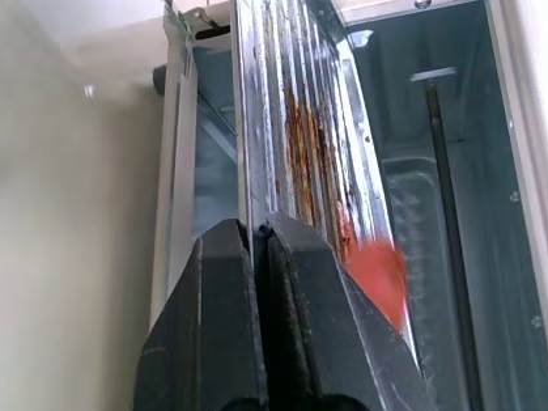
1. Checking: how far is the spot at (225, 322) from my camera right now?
Approx. 6.4 cm.
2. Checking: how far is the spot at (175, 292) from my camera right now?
Approx. 7.1 cm.
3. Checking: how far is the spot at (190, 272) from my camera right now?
Approx. 7.2 cm.
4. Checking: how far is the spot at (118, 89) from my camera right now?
Approx. 28.7 cm.
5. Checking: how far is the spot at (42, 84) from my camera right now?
Approx. 22.4 cm.
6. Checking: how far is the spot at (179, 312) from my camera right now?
Approx. 6.7 cm.
